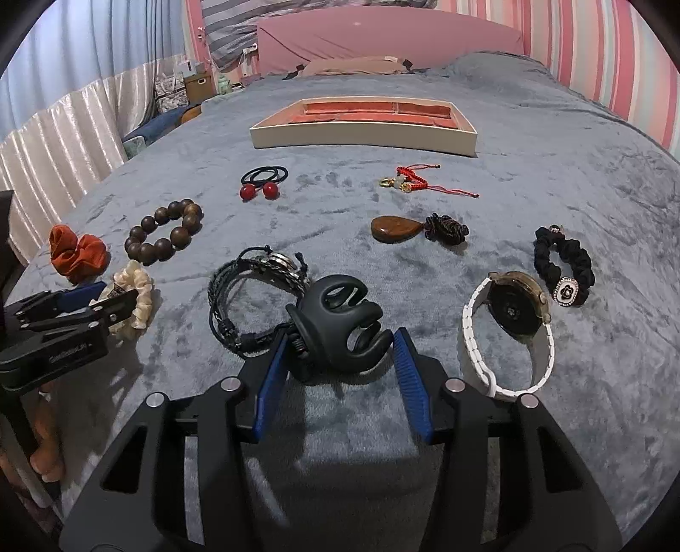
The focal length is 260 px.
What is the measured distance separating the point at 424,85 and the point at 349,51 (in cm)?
98.1

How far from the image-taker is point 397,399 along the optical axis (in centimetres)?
11.3

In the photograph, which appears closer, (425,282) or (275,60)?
(425,282)

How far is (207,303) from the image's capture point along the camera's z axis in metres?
0.158

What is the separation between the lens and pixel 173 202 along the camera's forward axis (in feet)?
0.805

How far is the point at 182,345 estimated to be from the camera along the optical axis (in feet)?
0.444

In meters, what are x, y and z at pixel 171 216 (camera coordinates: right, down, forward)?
(-0.189, -0.060, 0.246)

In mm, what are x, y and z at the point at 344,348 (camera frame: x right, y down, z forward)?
(2, 32, 106)

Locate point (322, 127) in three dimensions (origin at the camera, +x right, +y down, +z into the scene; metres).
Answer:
(-0.024, -0.194, 0.320)

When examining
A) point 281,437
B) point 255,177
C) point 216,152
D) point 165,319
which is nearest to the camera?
point 281,437

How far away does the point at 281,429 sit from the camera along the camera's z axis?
10.3cm

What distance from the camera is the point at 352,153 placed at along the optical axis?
0.305m

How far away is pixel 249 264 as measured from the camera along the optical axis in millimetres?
168

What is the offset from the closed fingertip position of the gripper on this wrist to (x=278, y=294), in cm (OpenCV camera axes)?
(-3.9, -2.1, 3.1)

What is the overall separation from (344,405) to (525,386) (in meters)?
0.099

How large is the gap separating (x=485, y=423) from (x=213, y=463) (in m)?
0.071

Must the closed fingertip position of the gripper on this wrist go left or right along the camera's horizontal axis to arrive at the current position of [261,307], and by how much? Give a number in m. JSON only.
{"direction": "left", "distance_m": 0.049}

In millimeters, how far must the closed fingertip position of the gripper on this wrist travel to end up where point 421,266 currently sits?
77

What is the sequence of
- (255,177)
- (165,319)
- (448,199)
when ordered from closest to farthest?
(165,319), (448,199), (255,177)

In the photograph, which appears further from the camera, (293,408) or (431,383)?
(293,408)

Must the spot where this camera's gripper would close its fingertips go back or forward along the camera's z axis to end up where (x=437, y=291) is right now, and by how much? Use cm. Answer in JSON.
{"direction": "forward", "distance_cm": 2.7}

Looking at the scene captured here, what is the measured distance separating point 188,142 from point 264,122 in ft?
0.843

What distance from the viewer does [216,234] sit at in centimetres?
21.1

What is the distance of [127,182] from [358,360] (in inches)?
21.38

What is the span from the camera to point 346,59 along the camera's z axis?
1.359 m

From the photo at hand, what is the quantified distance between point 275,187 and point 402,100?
1.314ft

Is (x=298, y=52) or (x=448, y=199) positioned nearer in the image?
(x=448, y=199)
